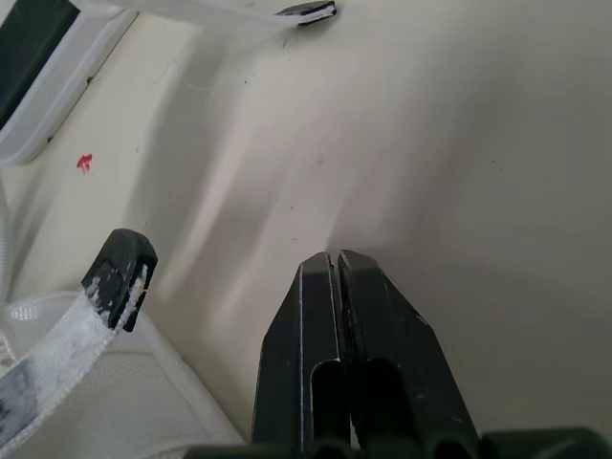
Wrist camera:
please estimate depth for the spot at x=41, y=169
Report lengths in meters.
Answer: 0.249
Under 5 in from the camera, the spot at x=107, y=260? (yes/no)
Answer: yes
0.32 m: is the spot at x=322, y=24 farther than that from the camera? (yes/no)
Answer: no
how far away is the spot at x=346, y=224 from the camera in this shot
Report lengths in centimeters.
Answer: 11.5
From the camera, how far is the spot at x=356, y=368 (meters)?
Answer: 0.064
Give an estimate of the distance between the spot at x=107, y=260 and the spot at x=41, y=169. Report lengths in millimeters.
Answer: 219
